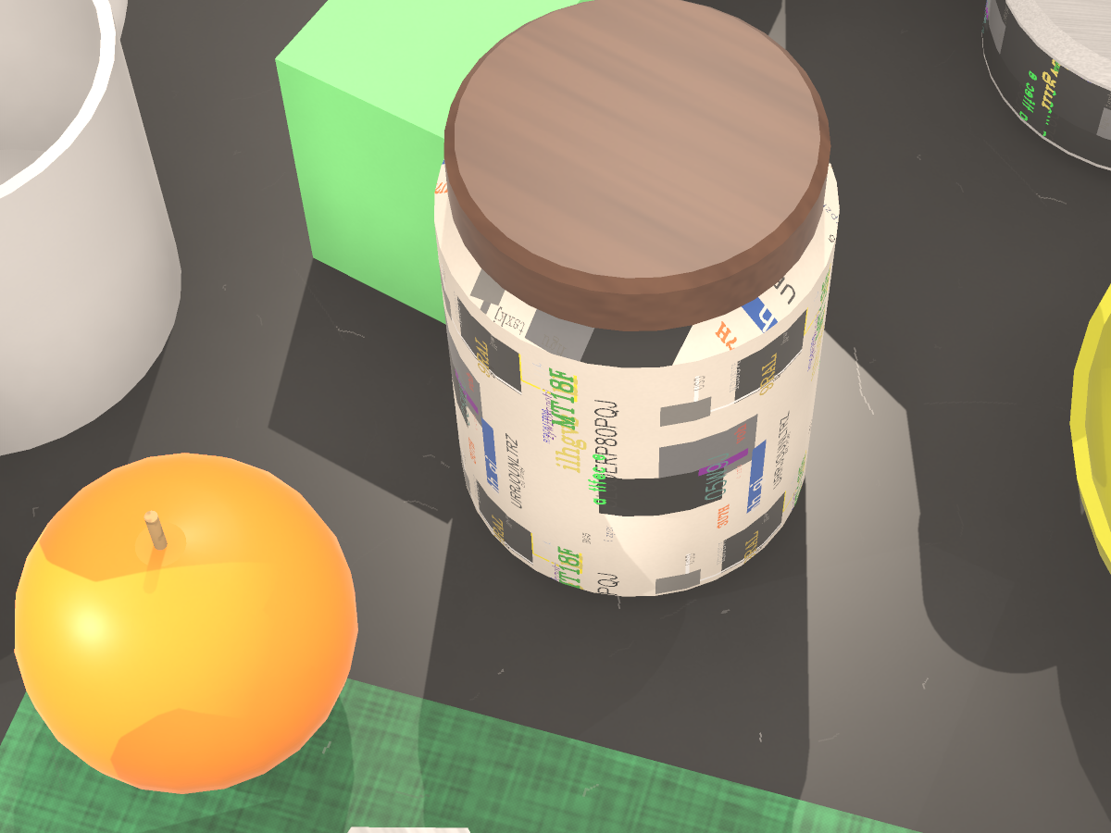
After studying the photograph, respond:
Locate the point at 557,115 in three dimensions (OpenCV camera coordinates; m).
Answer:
(0.000, -0.054, 0.402)

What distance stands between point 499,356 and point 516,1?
0.101 metres

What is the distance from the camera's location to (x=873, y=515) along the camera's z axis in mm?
484

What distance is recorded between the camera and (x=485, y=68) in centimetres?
40.9

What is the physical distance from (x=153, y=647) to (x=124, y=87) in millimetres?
125

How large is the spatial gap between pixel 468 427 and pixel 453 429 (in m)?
0.048

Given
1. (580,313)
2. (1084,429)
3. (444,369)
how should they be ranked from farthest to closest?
1. (444,369)
2. (1084,429)
3. (580,313)

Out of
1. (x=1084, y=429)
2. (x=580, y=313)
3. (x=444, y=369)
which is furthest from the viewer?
(x=444, y=369)

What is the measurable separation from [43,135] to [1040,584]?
10.06 inches

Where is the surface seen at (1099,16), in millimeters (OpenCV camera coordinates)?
(125, -92, 514)

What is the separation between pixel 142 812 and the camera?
1.476ft

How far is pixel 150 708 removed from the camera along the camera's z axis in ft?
1.339

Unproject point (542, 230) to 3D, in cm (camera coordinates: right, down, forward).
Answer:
(-0.2, -3.2, 38.8)

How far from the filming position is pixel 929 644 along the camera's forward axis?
0.466 m

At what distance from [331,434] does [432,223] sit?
0.054 metres

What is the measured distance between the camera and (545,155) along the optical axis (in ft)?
1.304

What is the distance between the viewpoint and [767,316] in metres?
0.400

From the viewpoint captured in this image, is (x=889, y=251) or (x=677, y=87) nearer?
(x=677, y=87)

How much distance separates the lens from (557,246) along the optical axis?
38.6 cm

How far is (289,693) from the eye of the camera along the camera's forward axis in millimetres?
417

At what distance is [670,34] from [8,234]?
137 mm

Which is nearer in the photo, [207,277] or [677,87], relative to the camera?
[677,87]
